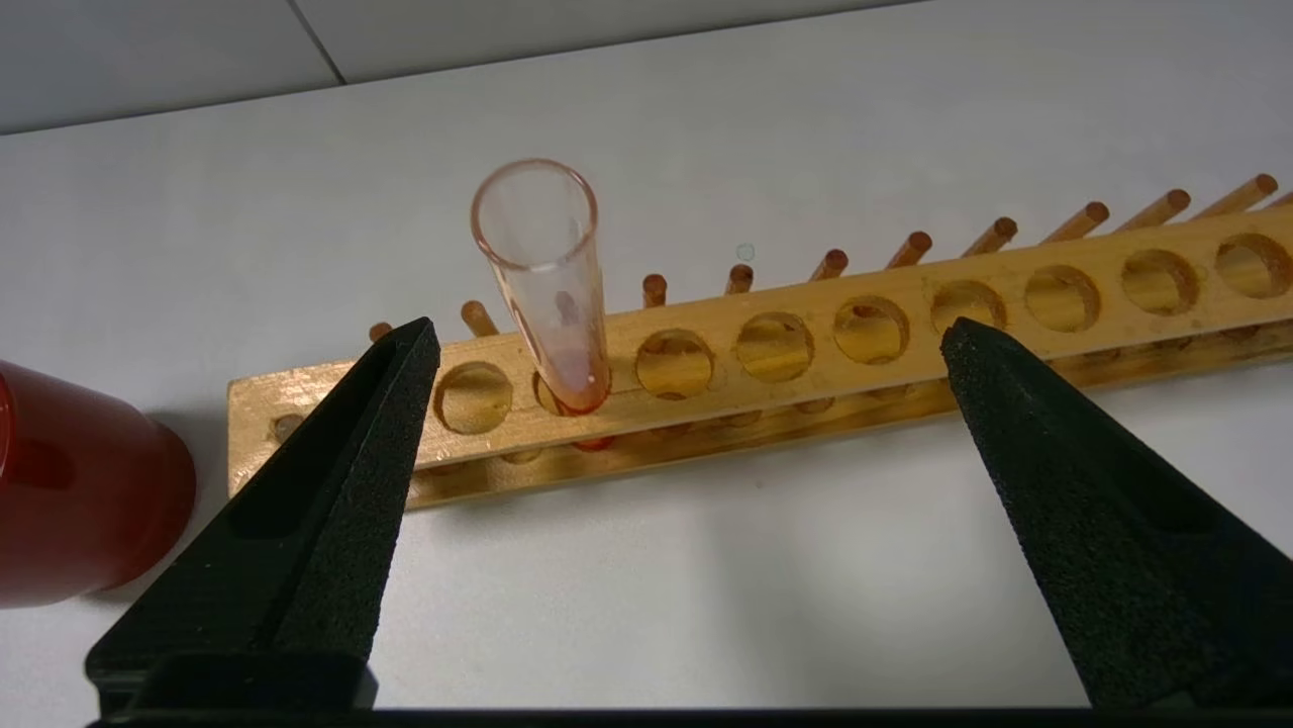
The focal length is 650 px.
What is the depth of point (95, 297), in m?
0.31
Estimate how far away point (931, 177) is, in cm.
31.7
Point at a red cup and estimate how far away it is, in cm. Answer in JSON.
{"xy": [82, 485], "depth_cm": 21.3}
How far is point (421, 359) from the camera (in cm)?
11.2
